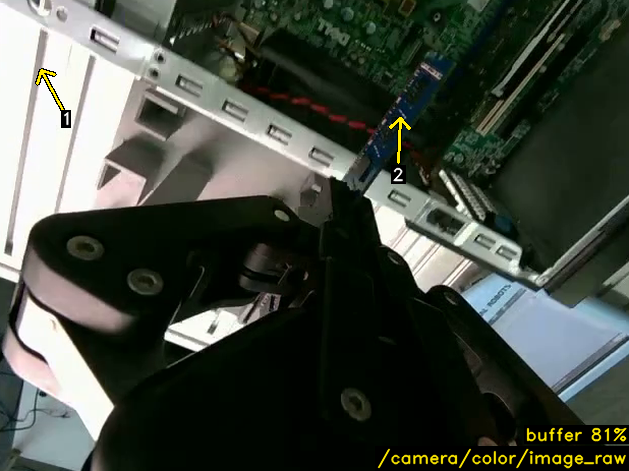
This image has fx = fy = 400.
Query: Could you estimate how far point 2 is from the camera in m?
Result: 0.145
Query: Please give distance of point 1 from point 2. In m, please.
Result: 0.338
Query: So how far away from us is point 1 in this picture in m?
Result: 0.337
